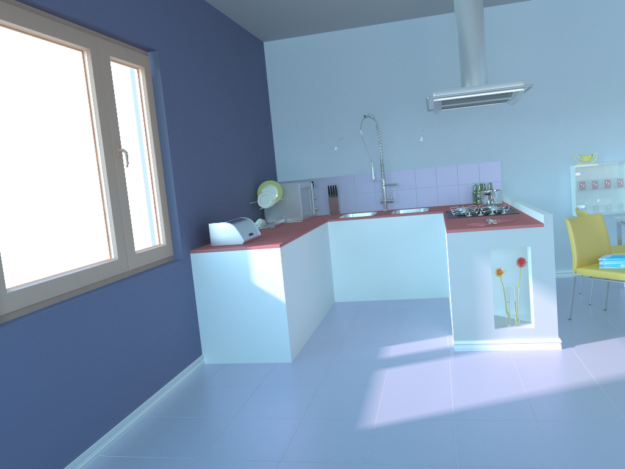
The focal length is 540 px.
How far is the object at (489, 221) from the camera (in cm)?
341.1
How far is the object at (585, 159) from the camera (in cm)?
477.2
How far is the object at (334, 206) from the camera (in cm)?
532.2
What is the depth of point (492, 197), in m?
4.201
